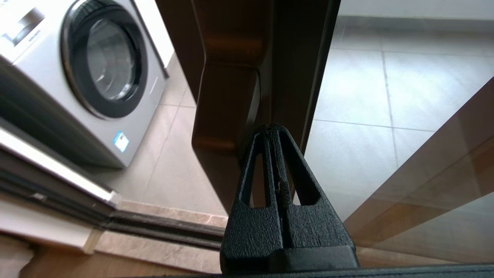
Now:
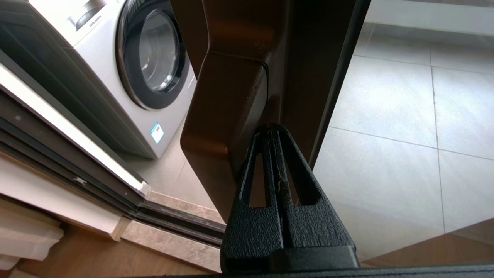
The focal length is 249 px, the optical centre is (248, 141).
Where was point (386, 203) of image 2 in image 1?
[349, 183]
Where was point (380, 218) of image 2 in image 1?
[344, 198]
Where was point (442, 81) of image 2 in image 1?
[392, 64]
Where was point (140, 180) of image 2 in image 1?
[109, 191]
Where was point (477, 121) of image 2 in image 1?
[425, 98]
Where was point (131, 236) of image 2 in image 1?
[104, 247]
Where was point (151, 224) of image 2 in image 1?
[124, 233]
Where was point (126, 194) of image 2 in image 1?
[94, 205]
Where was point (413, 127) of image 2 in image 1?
[369, 110]
